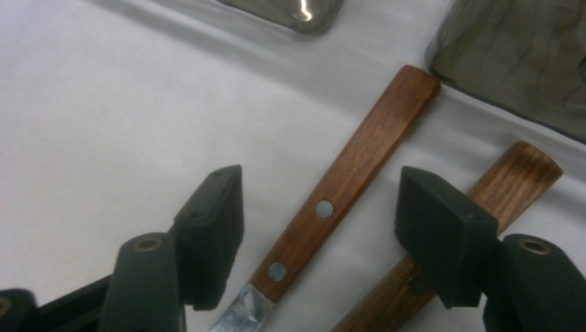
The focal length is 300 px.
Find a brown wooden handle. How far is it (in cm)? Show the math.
Pixel: (409, 93)
Endpoints: (262, 293), (425, 72)
Size in the image = sqrt((425 - 262)^2 + (293 - 72)^2) = 275 px
Real size: about 9.7 cm
Depth = focal length * real size / size in the image = 300 * 9.7 / 275 = 10.6 cm
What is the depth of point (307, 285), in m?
0.112
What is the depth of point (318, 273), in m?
0.112
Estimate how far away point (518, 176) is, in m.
0.100
